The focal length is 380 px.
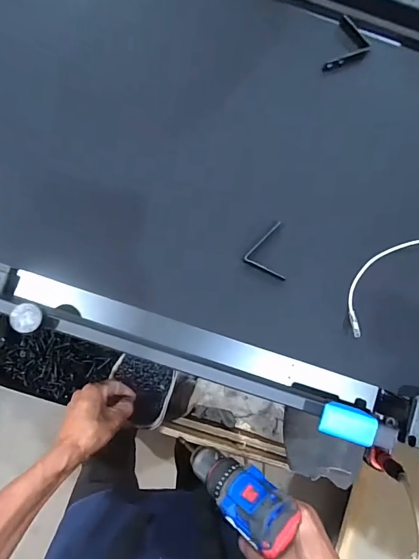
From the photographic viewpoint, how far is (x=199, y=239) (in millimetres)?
598

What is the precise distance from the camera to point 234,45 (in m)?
0.546

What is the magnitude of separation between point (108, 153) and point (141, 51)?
15.0 cm

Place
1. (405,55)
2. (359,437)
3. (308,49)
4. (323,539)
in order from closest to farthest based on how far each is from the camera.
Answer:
(359,437) → (323,539) → (405,55) → (308,49)

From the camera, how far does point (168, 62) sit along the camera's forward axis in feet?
1.816

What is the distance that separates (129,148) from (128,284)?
20.2 cm

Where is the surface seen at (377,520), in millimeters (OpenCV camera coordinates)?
(467, 670, 1070)

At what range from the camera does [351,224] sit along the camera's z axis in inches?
20.18

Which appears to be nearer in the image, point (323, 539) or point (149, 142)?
point (323, 539)

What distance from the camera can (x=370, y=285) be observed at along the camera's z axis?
42.3cm

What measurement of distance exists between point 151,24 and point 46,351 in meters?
0.529

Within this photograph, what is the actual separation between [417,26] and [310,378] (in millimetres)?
504

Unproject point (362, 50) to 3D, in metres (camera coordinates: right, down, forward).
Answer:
(0.173, -0.260, 0.435)

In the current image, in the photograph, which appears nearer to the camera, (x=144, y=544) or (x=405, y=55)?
(x=405, y=55)

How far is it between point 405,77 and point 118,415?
57.6 cm

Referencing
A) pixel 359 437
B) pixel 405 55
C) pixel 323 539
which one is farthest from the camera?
pixel 405 55

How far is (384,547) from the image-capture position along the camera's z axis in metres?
1.039

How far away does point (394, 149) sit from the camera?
479mm

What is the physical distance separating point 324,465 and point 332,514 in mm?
909

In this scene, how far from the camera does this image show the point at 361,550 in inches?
43.11

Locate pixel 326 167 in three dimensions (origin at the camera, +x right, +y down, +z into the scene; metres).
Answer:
(0.163, -0.155, 0.534)

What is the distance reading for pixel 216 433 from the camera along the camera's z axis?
70.9 cm

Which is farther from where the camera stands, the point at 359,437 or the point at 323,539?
the point at 323,539
